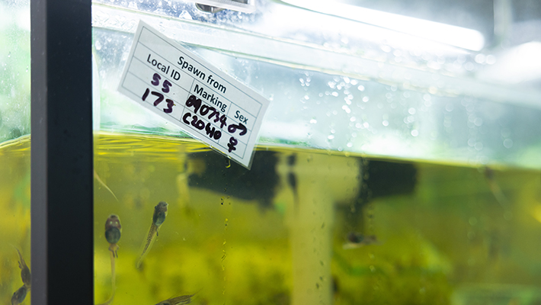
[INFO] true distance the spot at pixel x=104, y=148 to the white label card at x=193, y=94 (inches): 1.8
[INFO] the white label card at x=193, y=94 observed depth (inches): 9.2
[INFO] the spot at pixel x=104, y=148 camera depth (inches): 8.7
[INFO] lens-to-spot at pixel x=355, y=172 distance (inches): 12.0
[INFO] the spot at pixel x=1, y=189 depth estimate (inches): 9.5
